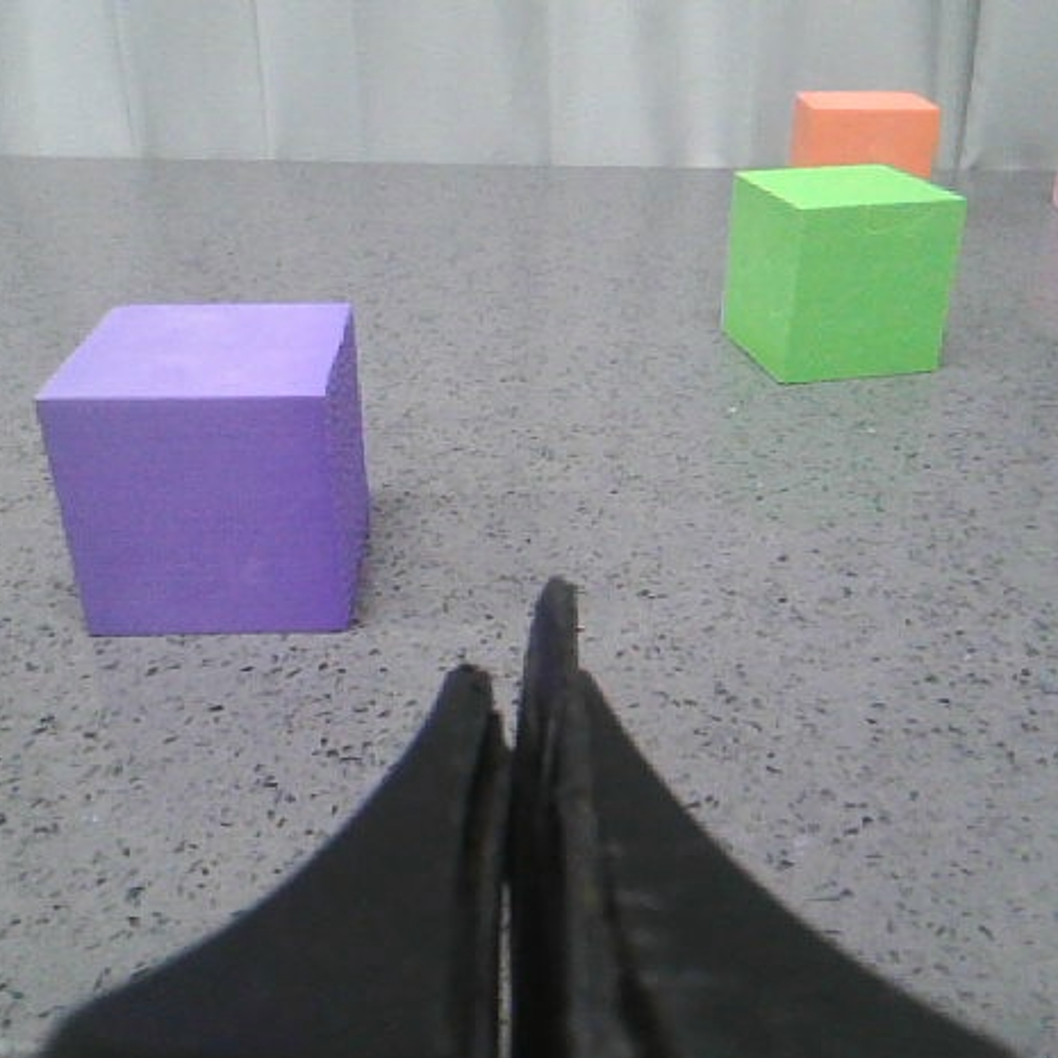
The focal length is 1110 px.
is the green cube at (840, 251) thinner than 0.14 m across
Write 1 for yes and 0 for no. 1
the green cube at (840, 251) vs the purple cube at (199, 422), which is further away the green cube
